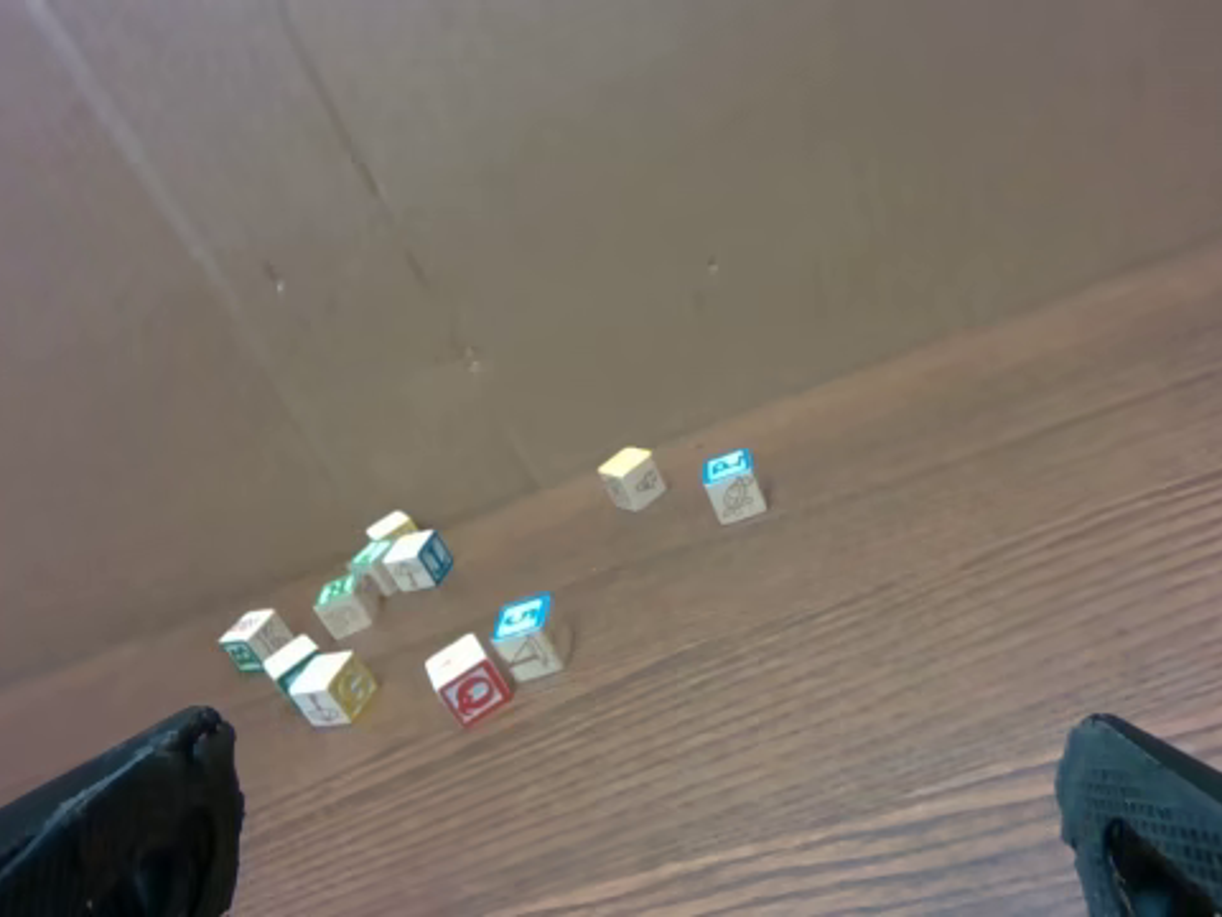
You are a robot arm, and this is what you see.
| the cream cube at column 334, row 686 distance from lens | 46 cm |
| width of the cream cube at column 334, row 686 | 4 cm |
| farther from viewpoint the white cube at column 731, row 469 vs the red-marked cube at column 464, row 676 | the white cube |
